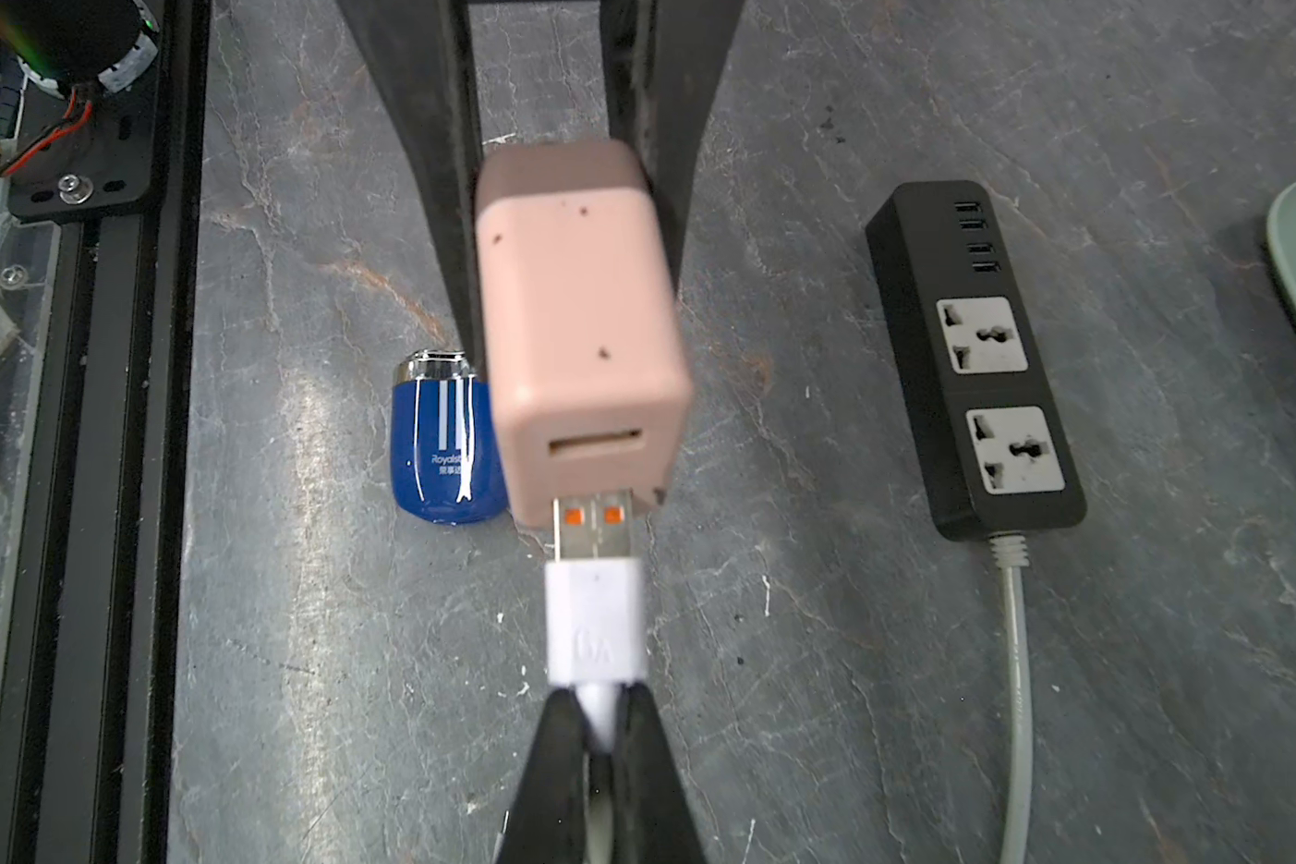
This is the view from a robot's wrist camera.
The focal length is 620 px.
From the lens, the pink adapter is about 78 mm away.
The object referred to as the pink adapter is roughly 49 mm long.
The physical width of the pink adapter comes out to 25 mm.
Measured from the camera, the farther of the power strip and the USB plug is the power strip.
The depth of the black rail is 281 mm.
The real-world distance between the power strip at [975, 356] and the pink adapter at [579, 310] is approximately 262 mm.
